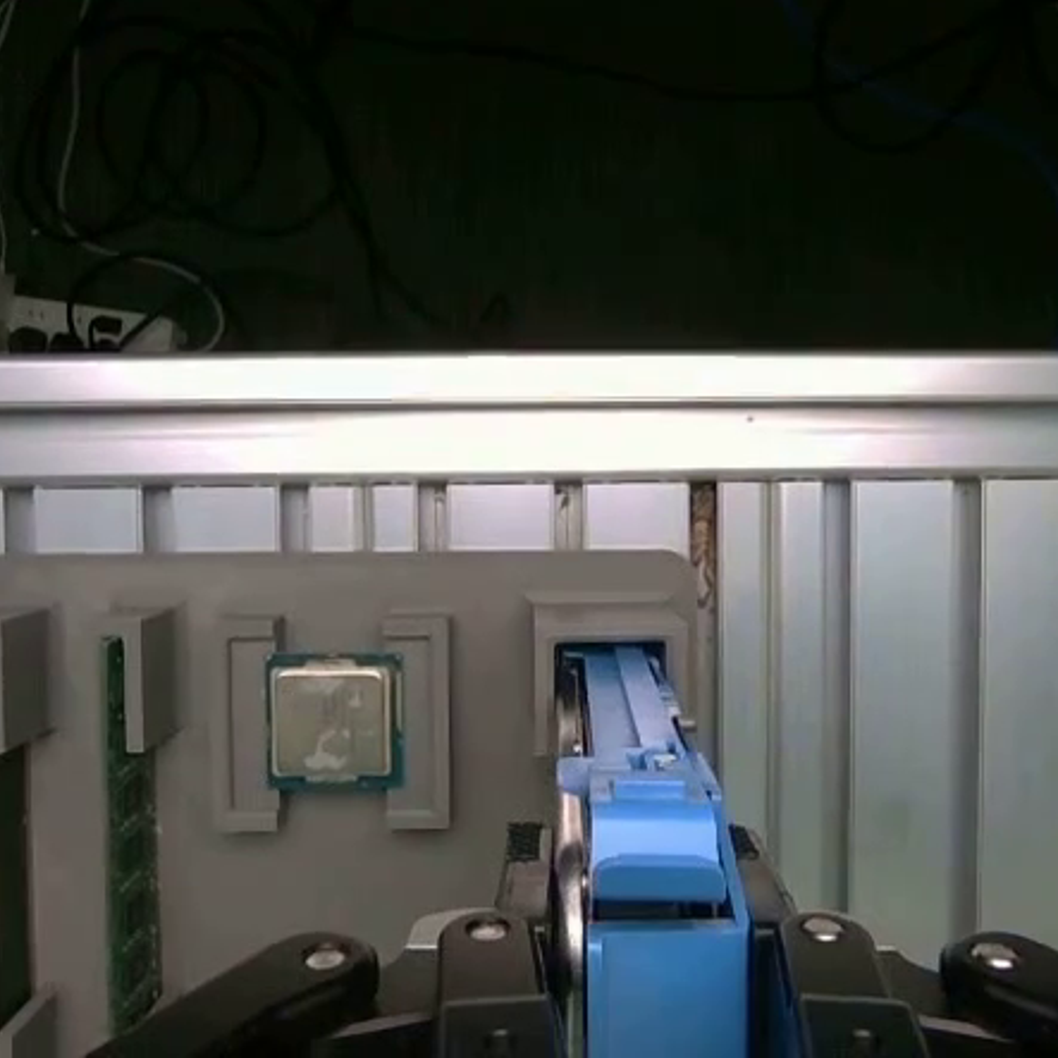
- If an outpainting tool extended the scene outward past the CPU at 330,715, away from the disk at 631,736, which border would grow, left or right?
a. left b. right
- a
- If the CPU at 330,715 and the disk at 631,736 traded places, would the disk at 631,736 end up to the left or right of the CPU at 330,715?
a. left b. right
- a
